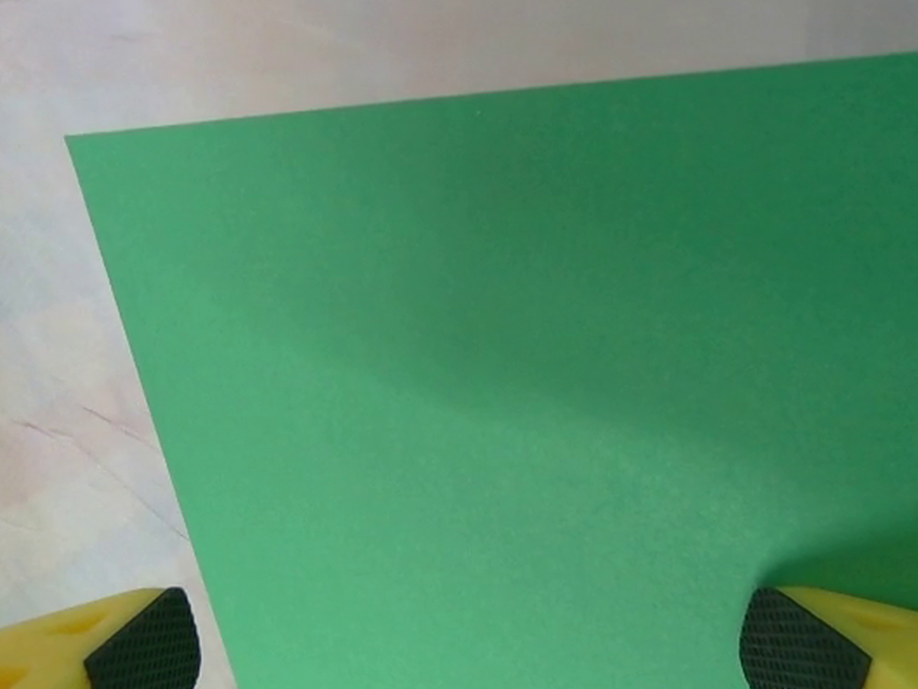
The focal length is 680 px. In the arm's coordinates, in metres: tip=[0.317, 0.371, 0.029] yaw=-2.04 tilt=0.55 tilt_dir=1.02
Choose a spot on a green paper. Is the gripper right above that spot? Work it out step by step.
Green paper: at (519, 374)
Where the gripper would land: (537, 542)
Error right in the picture ≈ -0.002 m
Error up in the picture ≈ 0.029 m
Picture right, in the arm's axes = (cos(yaw), sin(yaw)) = (cos(-2.04), sin(-2.04)) = (-0.452, -0.892)
Picture up, in the arm's axes = (-sin(yaw), cos(yaw)) = (0.892, -0.452)
Move = error right × picture right + error up × picture up = -0.002 × (-0.452, -0.892) + 0.029 × (0.892, -0.452) = (0.027, -0.011) m
Target = tip + move = (0.317, 0.371) + (0.027, -0.011) = (0.344, 0.360) m
Length of the move = √(0.027² + (-0.011)²) = 0.029 m
Lined up (within 0.02 m)? 0.029 ≥ 0.02, so no
